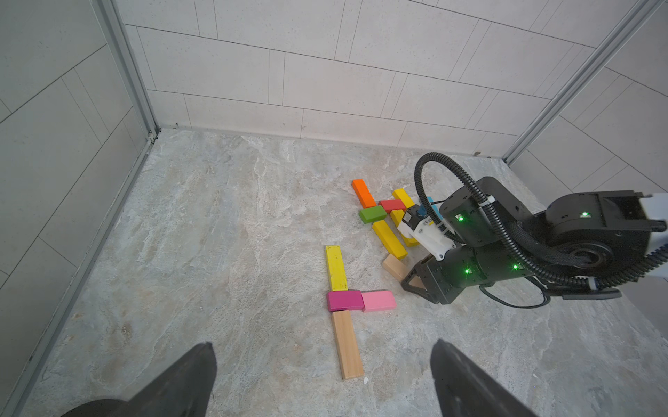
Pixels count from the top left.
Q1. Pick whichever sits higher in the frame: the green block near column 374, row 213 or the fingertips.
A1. the green block near column 374, row 213

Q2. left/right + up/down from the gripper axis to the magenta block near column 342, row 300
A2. right 29 mm, down 202 mm

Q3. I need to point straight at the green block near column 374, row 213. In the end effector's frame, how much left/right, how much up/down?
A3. right 110 mm, down 136 mm

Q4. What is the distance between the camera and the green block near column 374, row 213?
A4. 515 mm

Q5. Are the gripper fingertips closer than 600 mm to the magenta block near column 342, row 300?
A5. yes

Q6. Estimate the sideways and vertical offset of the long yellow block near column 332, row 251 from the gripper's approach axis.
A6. right 15 mm, down 165 mm

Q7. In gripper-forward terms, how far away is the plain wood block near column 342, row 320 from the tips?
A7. 200 mm

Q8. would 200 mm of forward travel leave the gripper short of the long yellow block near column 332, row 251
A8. yes

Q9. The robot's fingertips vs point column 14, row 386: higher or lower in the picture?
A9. higher

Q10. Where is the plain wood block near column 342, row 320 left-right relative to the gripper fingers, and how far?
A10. right 28 mm

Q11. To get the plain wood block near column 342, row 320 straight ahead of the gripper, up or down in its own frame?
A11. down

